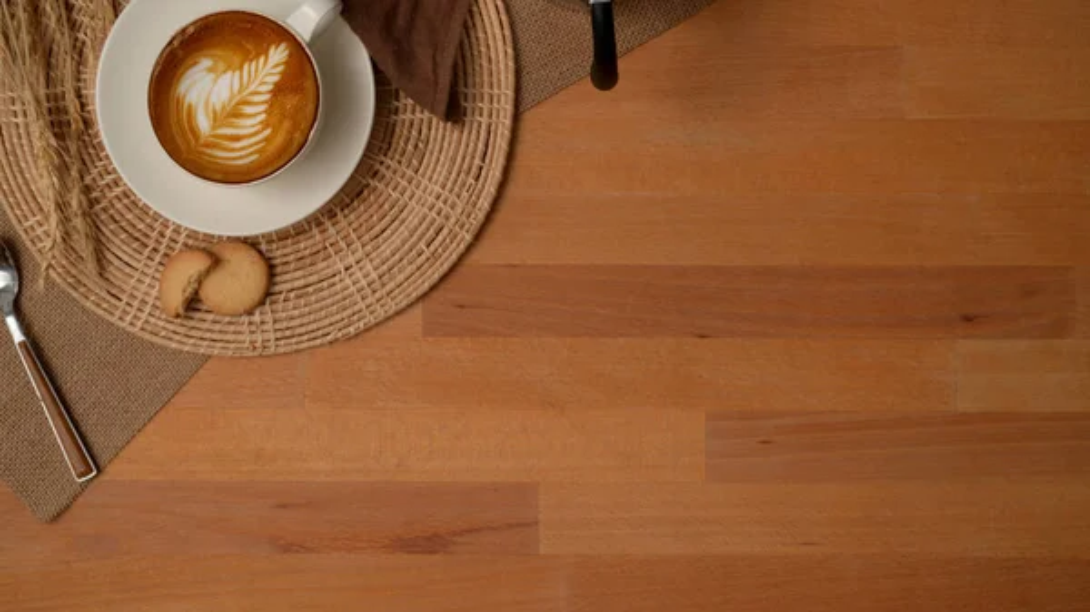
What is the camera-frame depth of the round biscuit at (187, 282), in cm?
82.5
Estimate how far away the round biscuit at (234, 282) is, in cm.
83.3
